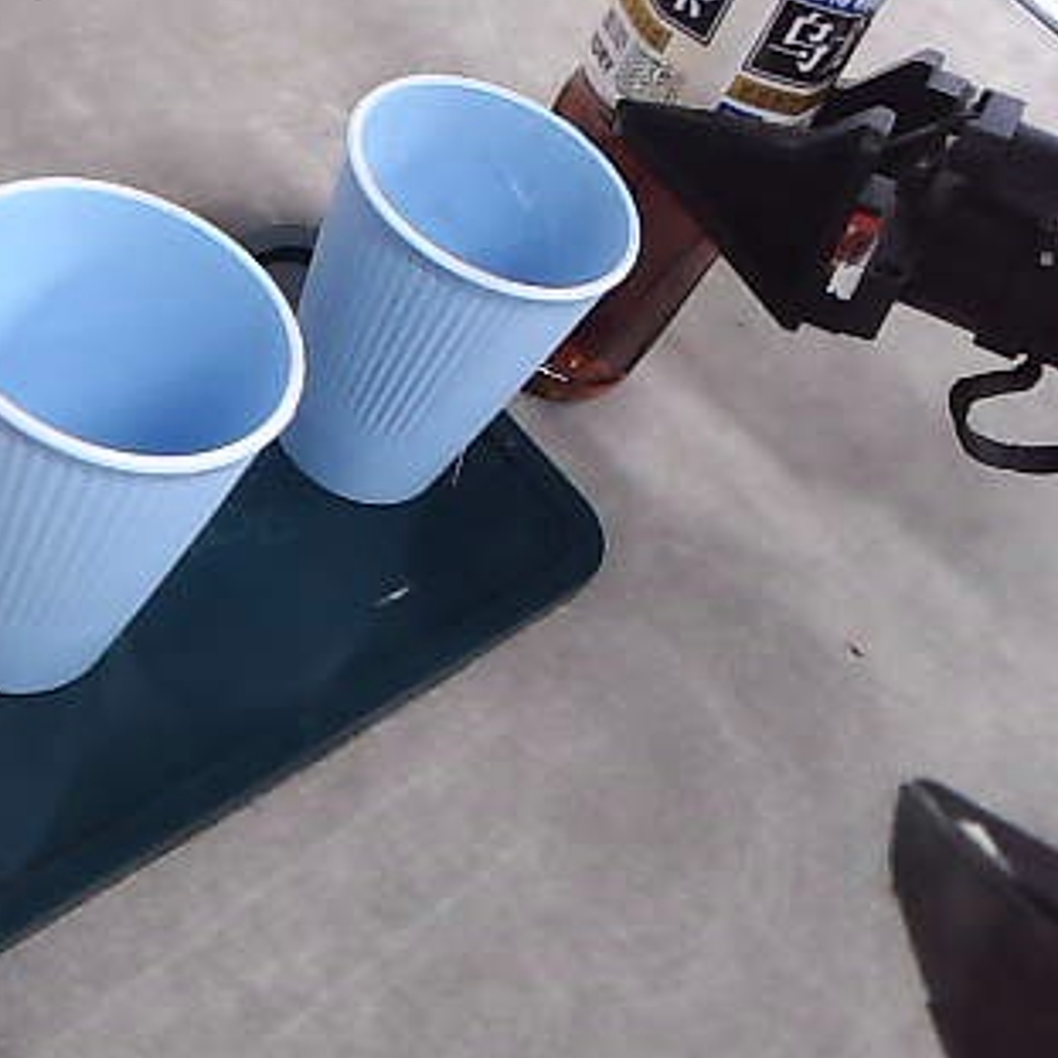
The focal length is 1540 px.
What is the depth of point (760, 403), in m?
0.563
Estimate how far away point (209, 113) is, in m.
0.550
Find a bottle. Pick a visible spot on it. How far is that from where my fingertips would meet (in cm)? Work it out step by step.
Where the fingertips would meet: at (337, 836), depth: about 12.3 cm
Bottle: at (743, 18), depth: about 41.7 cm
Forward = object depth - fingertip depth = 41.7 - 12.3 = 29.4 cm
Right of the fingertips: about 11.2 cm
Down from the fingertips: about -15.0 cm
Total distance = sqrt(forward^2 + right^2 + down^2) = sqrt(29.4^2 + 11.2^2 + (-15.0)^2) = 34.9 cm
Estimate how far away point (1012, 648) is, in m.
0.530
